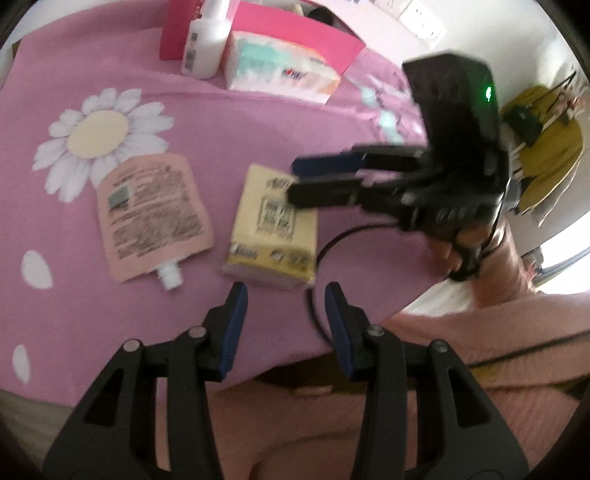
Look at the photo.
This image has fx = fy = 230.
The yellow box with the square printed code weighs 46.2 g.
> how far between the pink cloth @ [221, 122] and the point at [387, 398]
Roughly is fine. Don't use digits.
Nine inches
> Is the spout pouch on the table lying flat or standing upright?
Lying flat
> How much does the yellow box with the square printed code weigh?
The yellow box weighs 46.2 g.
> Measure how far the pink box @ [306, 37] and the point at [433, 188] are from each other. Roughly is fine. Don't use digits.
Eleven inches
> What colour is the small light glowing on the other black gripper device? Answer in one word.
Green
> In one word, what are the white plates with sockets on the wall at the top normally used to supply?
Electricity
